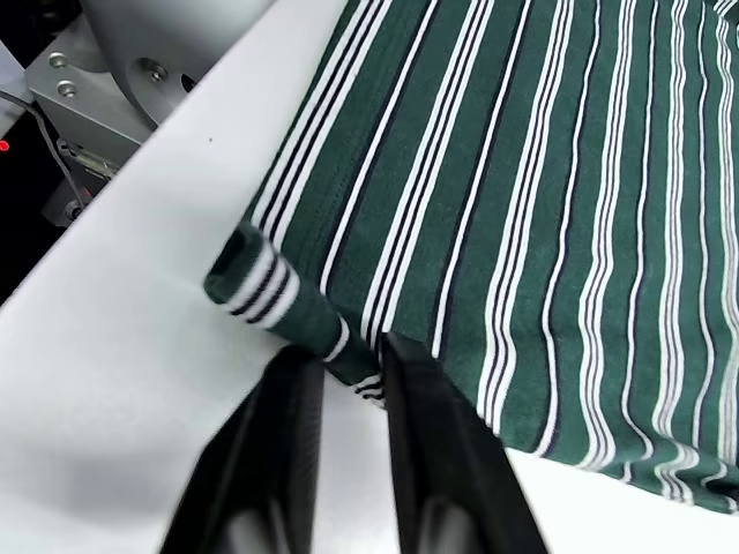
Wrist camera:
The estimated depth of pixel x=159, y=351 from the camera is 102 mm.
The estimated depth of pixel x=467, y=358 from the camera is 116 mm.
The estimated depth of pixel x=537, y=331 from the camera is 129 mm.
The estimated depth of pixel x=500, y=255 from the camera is 132 mm.
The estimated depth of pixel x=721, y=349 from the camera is 159 mm.
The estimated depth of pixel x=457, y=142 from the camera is 146 mm.
